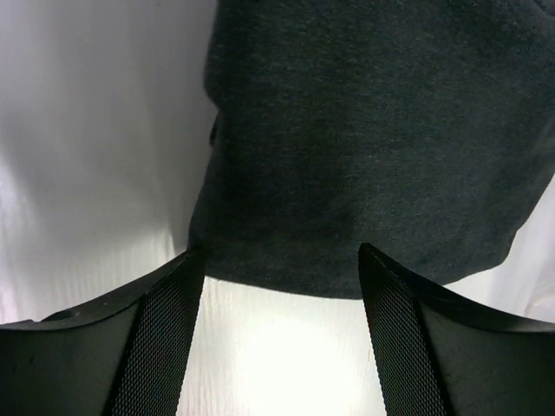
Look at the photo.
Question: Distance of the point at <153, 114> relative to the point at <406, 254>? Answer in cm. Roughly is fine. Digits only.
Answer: 17

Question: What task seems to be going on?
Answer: The gripper seems to be handling or reaching for a piece of cloth.

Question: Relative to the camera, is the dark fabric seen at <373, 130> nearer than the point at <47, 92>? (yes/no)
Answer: no

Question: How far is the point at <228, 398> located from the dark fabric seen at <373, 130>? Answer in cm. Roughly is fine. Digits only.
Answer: 18

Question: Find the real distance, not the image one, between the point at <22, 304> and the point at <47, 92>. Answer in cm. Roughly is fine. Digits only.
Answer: 8

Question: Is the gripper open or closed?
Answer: The gripper is open, with a gap between its two fingers.

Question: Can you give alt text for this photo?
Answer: A close-up of dark cloth on a pale surface, with two black gripper fingers at the bottom.

